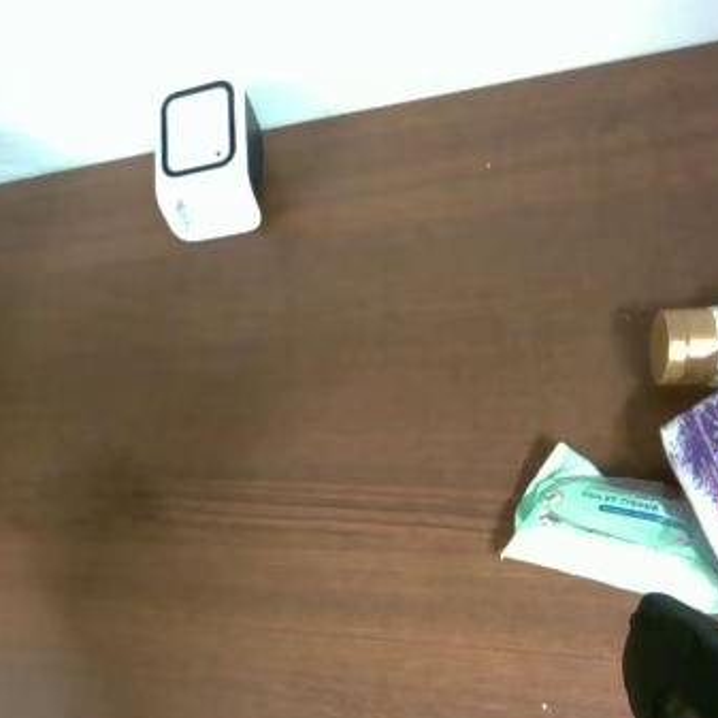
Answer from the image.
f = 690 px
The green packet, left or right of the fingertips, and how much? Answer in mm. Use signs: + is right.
190

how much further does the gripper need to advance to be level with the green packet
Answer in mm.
245

